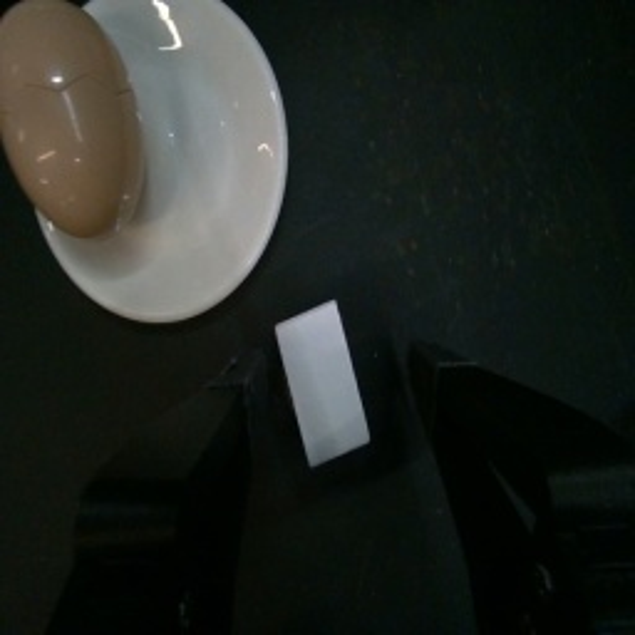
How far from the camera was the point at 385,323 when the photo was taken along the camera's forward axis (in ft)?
0.53

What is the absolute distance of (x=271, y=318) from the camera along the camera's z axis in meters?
0.16

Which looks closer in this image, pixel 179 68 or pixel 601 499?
pixel 601 499

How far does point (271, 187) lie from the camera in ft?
0.51

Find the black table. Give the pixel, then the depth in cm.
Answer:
(494, 174), 16.4 cm

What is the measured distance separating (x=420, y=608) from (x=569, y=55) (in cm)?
18.6

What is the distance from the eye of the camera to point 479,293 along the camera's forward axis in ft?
0.53

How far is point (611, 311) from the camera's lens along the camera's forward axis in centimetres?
16.2

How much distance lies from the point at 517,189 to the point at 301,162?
9.2 centimetres

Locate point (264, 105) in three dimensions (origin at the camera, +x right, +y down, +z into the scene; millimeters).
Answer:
(-21, -65, 157)

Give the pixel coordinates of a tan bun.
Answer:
[65,125]

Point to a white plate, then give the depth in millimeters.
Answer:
(174,199), 160 millimeters

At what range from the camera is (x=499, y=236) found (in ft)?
0.53

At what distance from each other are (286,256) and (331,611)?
110 millimetres

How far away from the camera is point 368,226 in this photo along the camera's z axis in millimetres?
162

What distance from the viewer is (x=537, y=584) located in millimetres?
76

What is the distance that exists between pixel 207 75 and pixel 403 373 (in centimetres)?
12.3

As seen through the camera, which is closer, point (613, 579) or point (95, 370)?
point (613, 579)

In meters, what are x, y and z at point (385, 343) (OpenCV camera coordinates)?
(0.028, 0.008, 0.161)
